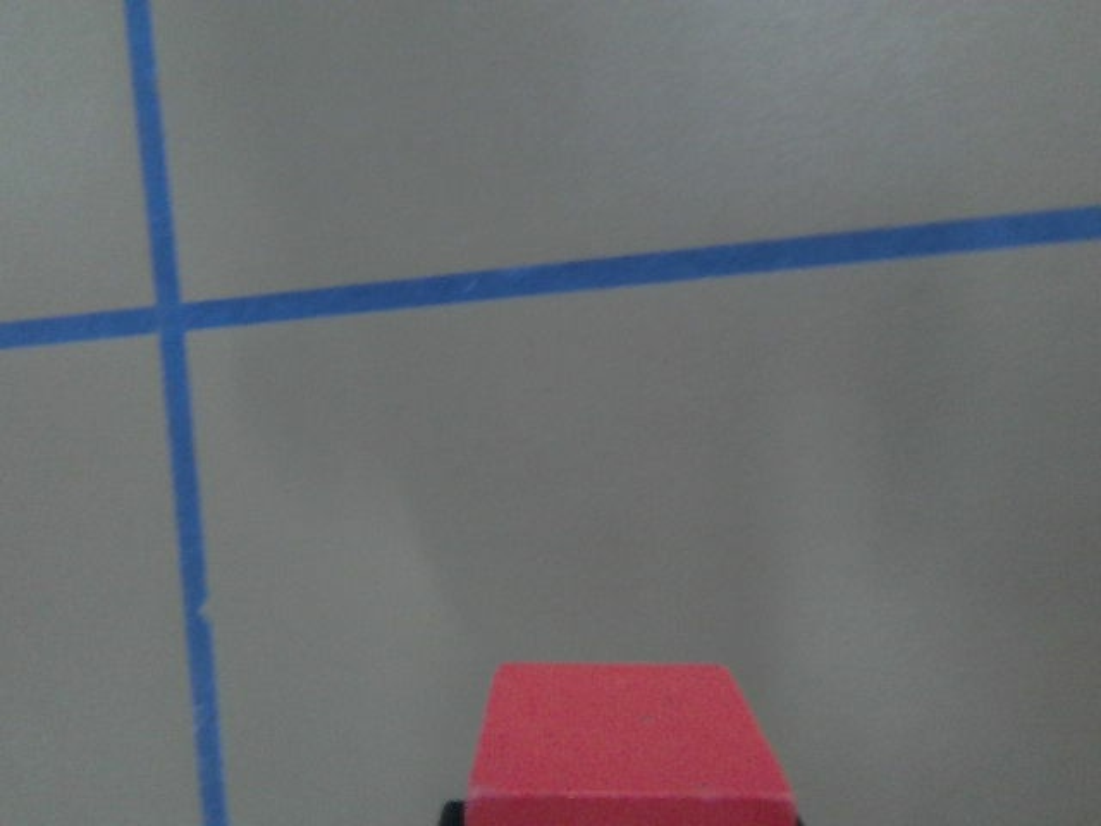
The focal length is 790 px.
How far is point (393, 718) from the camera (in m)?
0.266
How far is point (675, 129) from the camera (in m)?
0.247
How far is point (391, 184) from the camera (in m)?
0.262
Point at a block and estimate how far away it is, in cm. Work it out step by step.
Location: (582, 744)
Edge pixels: (479, 744), (768, 744)
Apparent span = 768 - 479 = 289 px
Actual span ~ 4.6 cm
Distance = focal length * actual span / apparent span = 790 * 4.6 / 289 = 12.6 cm
